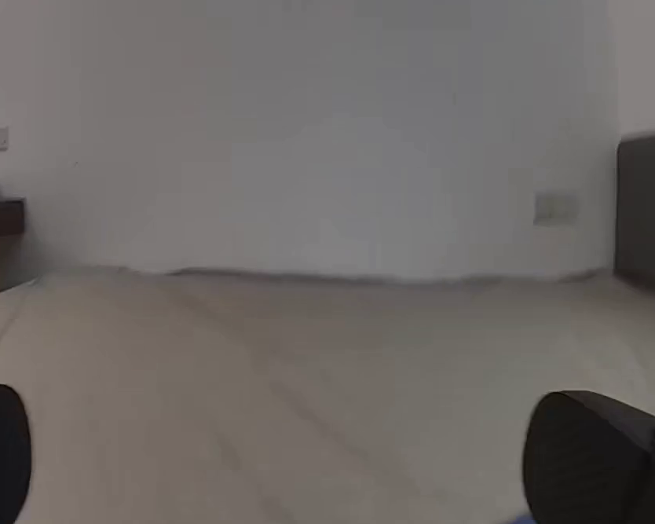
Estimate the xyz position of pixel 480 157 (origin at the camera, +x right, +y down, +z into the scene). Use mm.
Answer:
(531, -341, 1458)

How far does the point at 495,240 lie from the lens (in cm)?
151.2

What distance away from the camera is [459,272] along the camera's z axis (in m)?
1.54

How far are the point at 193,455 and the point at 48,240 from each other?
1.40 meters

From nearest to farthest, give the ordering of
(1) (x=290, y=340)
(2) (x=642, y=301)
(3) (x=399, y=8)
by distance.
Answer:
(1) (x=290, y=340)
(2) (x=642, y=301)
(3) (x=399, y=8)

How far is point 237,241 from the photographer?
1.53 meters

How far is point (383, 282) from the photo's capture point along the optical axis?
1506 millimetres

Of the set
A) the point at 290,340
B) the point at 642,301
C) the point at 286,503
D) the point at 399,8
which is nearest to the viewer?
the point at 286,503

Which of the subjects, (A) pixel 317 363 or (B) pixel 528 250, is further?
(B) pixel 528 250

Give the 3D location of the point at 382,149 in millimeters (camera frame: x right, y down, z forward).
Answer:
(187, -371, 1459)

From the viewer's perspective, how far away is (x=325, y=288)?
140.6cm

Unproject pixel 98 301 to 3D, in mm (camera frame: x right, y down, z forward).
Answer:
(-624, 129, 1133)

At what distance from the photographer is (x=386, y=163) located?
146.8 centimetres

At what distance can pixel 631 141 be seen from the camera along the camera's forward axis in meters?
1.29

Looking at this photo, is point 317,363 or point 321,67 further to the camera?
point 321,67

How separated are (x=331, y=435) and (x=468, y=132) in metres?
1.17

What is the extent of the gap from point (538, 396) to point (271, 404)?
43.9 cm

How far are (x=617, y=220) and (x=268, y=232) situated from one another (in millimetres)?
1264

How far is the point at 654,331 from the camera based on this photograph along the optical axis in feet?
2.97

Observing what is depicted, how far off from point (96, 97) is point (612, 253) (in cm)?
204.0

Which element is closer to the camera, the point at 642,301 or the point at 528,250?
the point at 642,301

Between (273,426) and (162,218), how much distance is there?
1.10 m

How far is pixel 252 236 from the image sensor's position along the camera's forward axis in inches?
60.05
